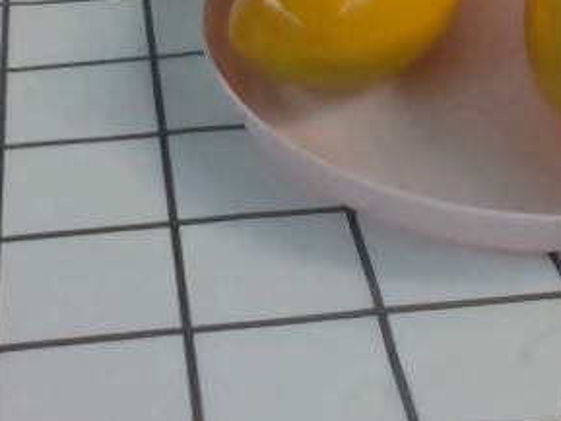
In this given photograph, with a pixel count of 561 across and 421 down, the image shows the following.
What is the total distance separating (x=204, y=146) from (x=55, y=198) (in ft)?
0.153

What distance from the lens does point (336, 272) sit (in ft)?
0.992

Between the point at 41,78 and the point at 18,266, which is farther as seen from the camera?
the point at 41,78

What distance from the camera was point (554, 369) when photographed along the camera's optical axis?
278 mm

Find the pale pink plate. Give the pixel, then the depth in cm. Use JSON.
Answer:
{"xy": [466, 161], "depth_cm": 33.2}

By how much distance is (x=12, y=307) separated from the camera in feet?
0.964

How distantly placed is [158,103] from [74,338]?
96 mm

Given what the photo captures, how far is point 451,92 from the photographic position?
35.5 centimetres

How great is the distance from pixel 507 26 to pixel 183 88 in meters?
0.106

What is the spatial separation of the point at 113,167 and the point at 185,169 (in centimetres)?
2.1

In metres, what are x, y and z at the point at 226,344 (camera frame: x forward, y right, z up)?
(0.284, -0.013, -0.033)

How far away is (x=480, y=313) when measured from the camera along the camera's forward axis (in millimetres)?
292

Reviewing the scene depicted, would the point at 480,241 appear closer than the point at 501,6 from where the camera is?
Yes

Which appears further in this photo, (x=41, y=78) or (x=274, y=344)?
(x=41, y=78)

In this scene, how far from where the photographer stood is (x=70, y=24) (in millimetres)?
389

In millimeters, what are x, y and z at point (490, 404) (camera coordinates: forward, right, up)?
(271, 48, -44)

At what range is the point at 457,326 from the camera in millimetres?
288

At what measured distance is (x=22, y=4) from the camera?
1.308ft
